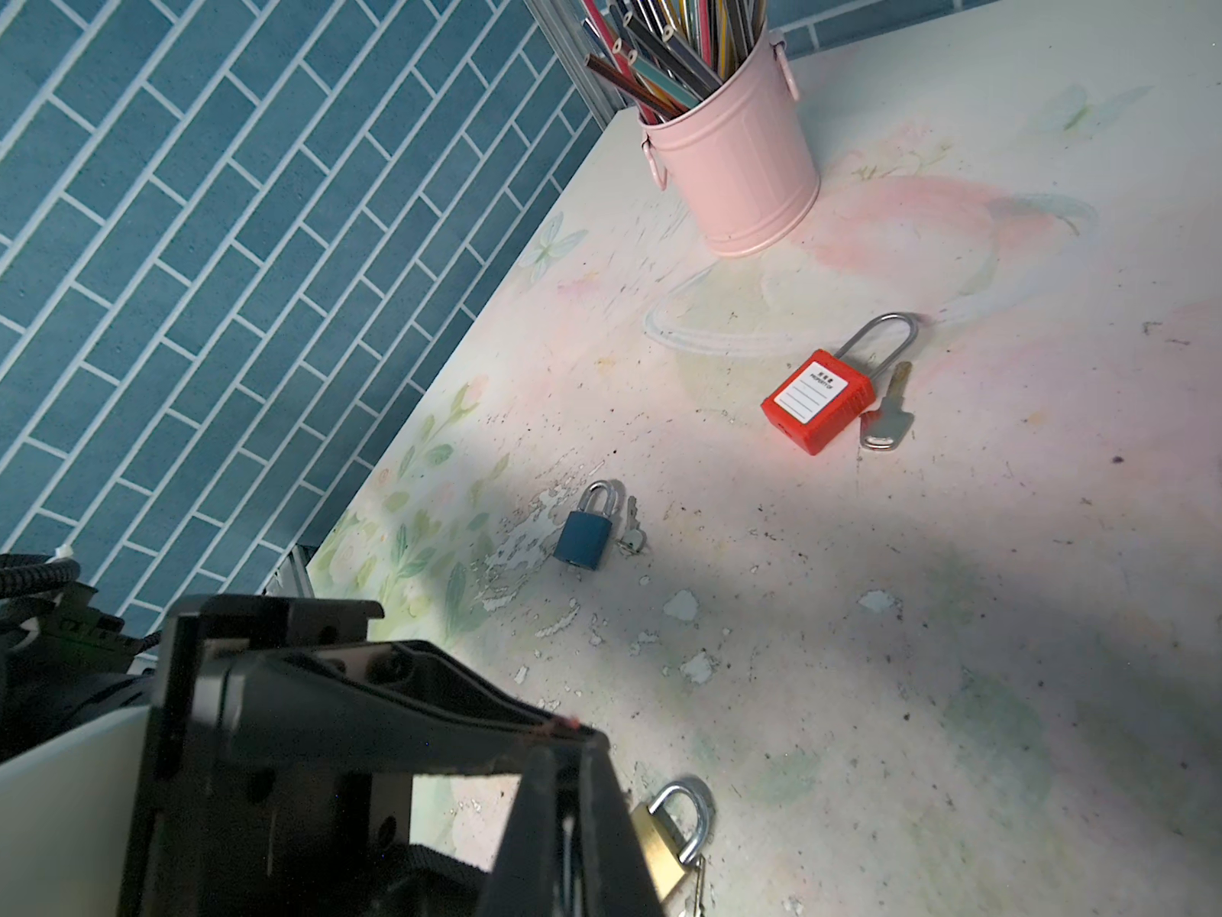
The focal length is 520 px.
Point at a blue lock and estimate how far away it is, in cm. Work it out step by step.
Position in the image: (586, 526)
Edges: (573, 564), (606, 481)
Apparent size = sqrt((606 - 573)**2 + (564 - 481)**2) = 89 px
Physical size ~ 6.7 cm
Distance = focal length * physical size / apparent size = 520 * 6.7 / 89 = 39.1 cm
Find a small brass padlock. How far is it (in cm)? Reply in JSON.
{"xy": [668, 854], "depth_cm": 24.3}
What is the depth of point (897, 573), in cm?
24.4
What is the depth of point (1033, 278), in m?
0.267
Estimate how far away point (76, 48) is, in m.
0.466
